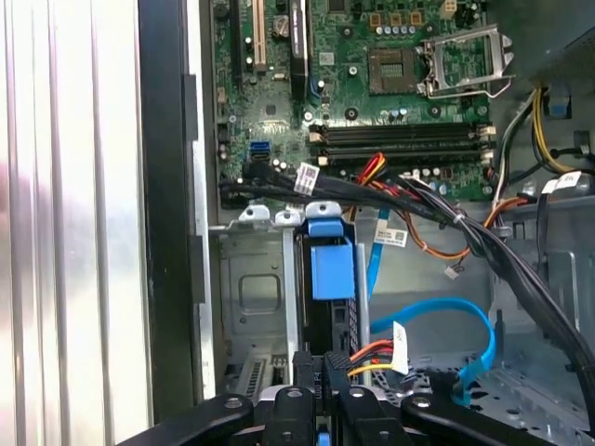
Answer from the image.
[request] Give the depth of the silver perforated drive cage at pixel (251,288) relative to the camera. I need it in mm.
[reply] I'd say 336 mm.
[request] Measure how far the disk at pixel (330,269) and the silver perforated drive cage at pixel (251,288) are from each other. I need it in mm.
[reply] About 167 mm.
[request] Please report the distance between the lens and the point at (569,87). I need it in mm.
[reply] 325 mm or so.
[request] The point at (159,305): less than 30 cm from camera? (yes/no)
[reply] yes
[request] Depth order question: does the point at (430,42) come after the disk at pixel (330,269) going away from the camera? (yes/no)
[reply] yes
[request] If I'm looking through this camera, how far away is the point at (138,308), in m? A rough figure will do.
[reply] It's about 0.34 m away.
